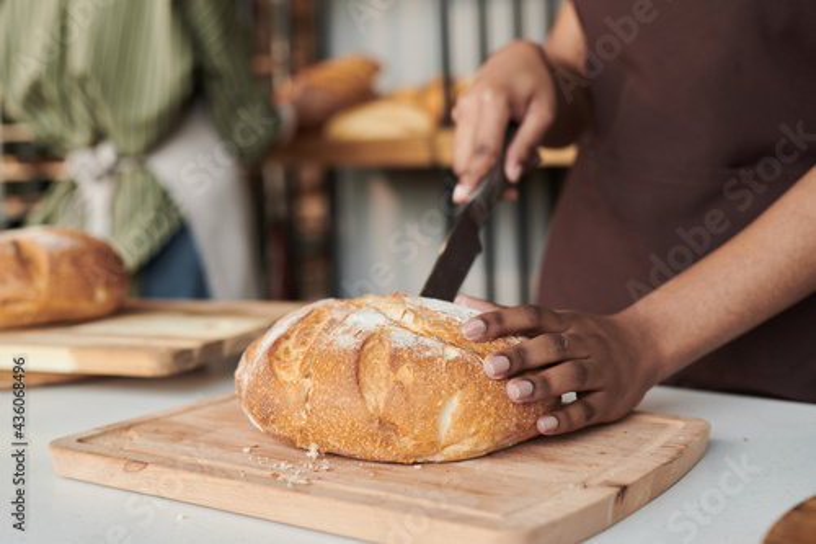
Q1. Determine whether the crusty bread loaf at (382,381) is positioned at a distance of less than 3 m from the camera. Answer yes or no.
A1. yes

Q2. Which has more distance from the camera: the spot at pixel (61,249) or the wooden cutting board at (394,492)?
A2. the spot at pixel (61,249)

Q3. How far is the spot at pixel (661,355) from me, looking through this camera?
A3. 114.0 cm

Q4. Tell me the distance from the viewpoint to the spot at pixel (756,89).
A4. 137.3 cm

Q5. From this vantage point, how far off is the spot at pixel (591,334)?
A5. 109.7 cm

